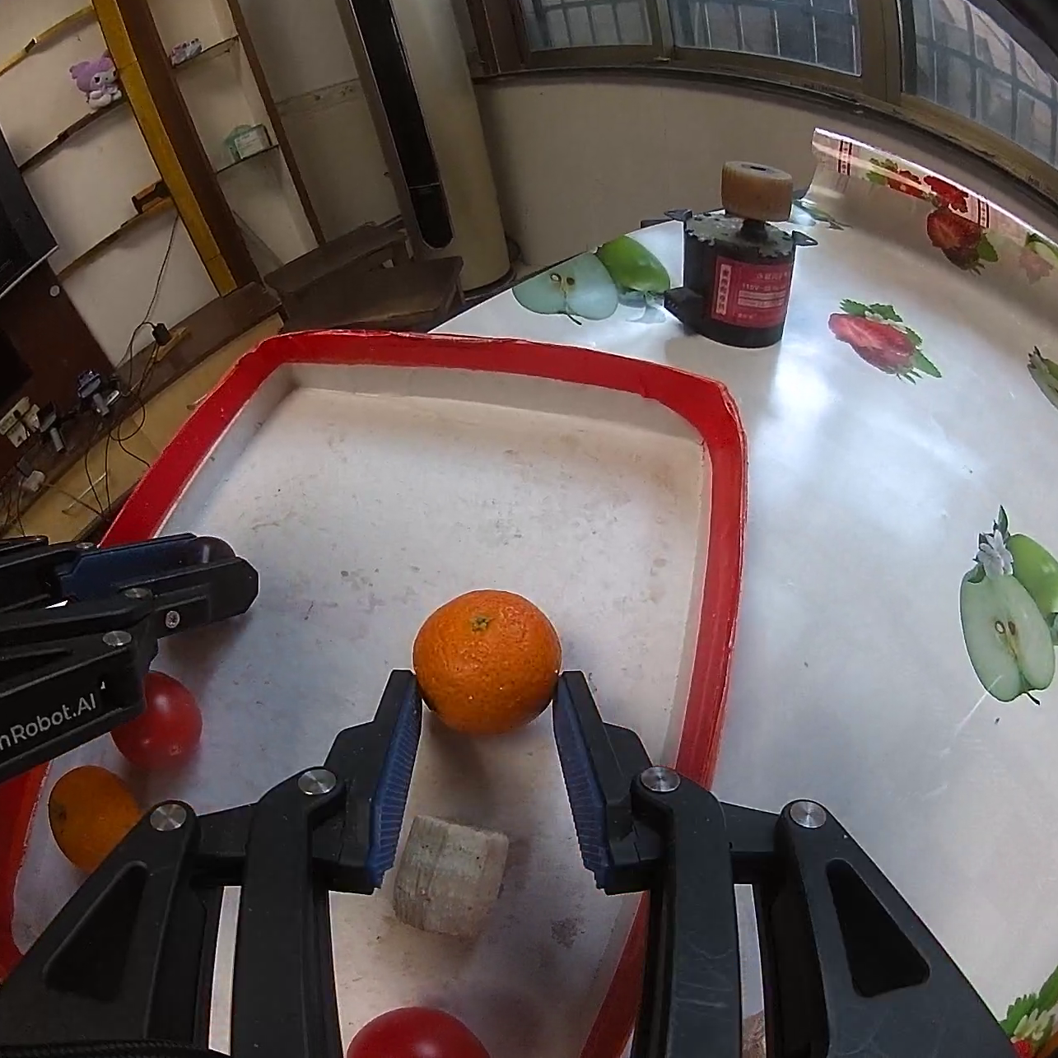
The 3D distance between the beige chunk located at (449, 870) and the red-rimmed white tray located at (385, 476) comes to 0.137 m.
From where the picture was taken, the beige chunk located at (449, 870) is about 0.095 m away.
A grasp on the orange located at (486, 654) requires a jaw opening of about 0.034 m.
